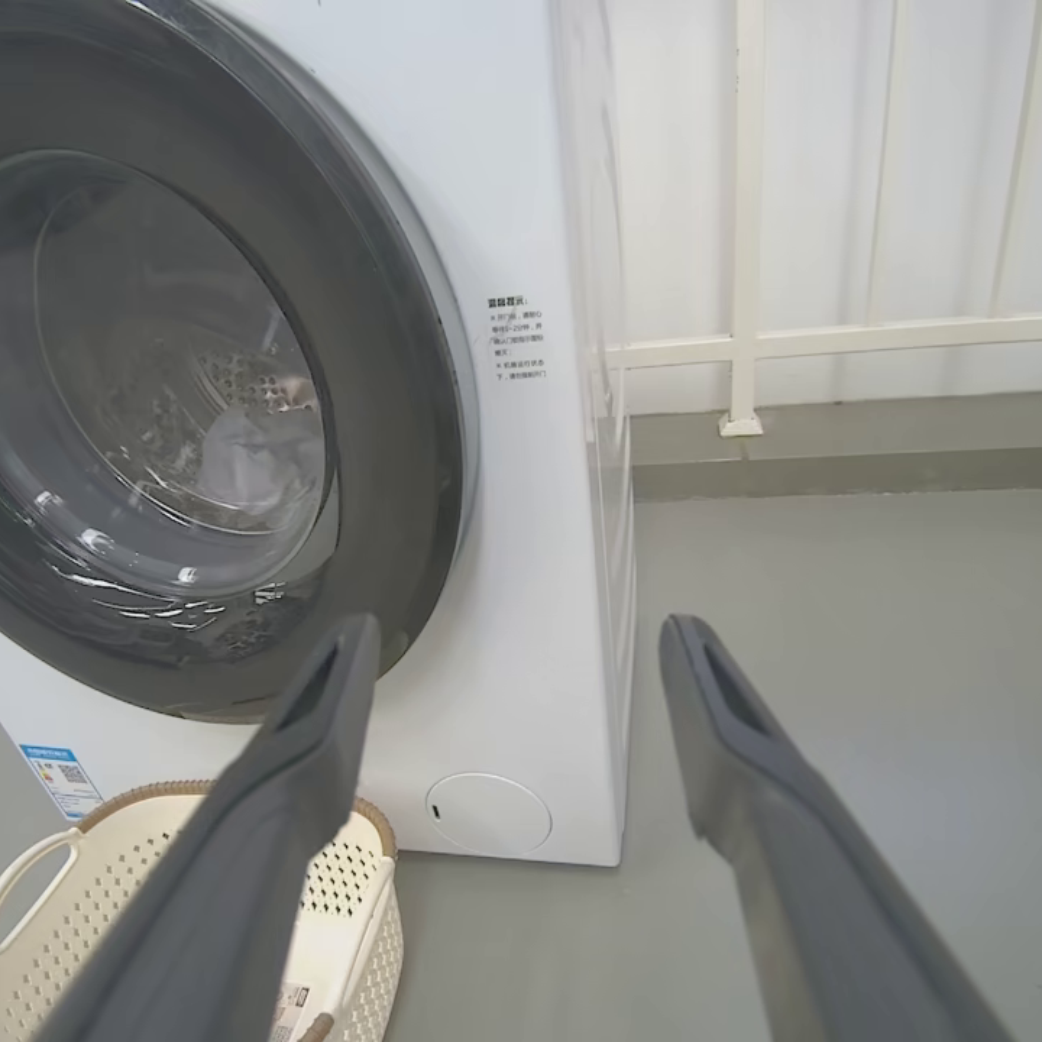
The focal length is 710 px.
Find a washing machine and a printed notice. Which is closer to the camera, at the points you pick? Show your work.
Washing machine: at (171, 251), depth ≈ 43.5 cm
Printed notice: at (518, 356), depth ≈ 38.3 cm
Comparison: 38.3 < 43.5
Closer: printed notice
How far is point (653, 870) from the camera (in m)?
0.584
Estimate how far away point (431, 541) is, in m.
0.394
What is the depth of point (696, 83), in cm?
96.2
